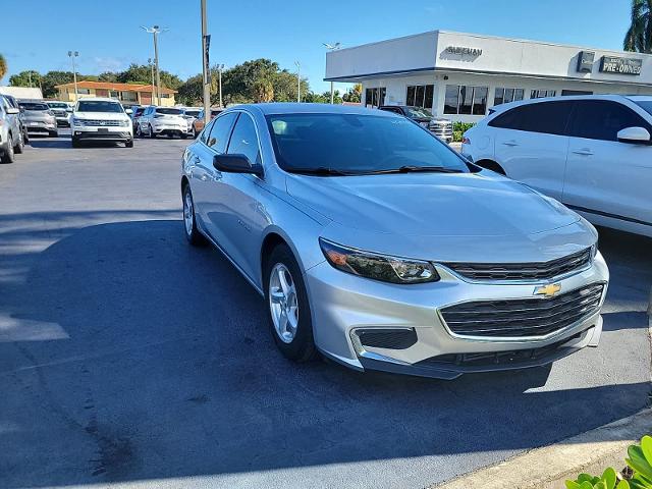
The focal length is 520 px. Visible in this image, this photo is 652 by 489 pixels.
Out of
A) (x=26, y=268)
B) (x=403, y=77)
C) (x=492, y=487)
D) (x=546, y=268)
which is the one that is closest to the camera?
(x=492, y=487)

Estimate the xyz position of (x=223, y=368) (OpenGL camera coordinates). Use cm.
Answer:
(-65, -79, -335)

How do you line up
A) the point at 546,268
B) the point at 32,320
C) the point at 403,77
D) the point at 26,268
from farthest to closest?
the point at 403,77, the point at 26,268, the point at 32,320, the point at 546,268

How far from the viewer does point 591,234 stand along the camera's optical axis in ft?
10.8

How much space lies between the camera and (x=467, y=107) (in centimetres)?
3191

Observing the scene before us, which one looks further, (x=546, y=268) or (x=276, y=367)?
(x=276, y=367)

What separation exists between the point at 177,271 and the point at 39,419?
2.56m

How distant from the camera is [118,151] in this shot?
710 inches

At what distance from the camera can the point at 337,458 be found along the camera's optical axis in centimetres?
253

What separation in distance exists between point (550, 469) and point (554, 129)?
5.18 metres

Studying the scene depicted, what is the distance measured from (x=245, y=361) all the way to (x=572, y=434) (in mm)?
1963

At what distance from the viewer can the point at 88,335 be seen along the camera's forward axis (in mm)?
3746

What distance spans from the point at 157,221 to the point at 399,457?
5748 mm

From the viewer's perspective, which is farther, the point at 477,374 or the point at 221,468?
the point at 477,374

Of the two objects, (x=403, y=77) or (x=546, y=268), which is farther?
(x=403, y=77)

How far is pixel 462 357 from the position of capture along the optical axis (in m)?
2.71

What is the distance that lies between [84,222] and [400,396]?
18.6ft

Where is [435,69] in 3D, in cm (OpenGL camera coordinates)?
(595, 949, -2848)

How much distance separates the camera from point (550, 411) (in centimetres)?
296

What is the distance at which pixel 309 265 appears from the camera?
2928 millimetres

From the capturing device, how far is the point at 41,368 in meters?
3.27

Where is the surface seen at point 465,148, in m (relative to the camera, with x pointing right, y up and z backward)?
(2.09, 1.45, -7.90)

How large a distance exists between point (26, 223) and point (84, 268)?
236cm
